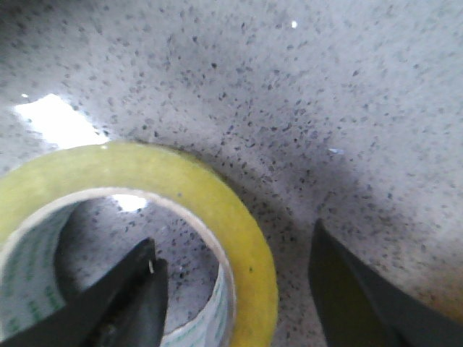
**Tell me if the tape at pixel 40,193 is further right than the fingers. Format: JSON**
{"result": false}

